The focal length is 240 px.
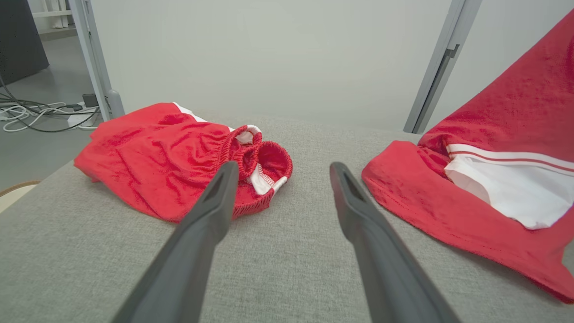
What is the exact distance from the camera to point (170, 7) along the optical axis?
633 millimetres

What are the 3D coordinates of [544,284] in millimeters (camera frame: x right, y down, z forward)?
(213, 102, 186)

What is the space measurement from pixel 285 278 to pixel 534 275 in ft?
0.689

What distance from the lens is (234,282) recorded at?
188 millimetres

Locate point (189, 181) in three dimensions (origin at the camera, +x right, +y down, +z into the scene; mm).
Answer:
(-98, 20, 241)

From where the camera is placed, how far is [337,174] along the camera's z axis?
94 mm

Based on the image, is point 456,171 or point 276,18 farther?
point 276,18

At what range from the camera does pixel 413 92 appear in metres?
0.669

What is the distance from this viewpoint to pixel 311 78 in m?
0.688

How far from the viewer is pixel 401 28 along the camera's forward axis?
0.586 meters

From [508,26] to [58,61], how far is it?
275.9cm

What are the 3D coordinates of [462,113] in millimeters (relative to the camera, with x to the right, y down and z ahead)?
(237, -65, 315)

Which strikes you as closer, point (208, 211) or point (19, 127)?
point (208, 211)

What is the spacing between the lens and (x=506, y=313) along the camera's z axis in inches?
7.05

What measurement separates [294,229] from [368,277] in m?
0.165

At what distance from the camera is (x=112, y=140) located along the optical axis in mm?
278

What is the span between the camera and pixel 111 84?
2.605ft

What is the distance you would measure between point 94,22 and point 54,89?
110.1cm

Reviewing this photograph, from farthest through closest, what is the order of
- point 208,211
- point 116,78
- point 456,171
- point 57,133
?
point 57,133 > point 116,78 > point 456,171 > point 208,211

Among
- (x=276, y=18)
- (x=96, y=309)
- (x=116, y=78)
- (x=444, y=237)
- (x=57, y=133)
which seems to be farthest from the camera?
(x=57, y=133)

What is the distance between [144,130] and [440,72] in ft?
2.356

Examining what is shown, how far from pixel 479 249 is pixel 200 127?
0.327 m

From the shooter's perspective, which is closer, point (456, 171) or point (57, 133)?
point (456, 171)
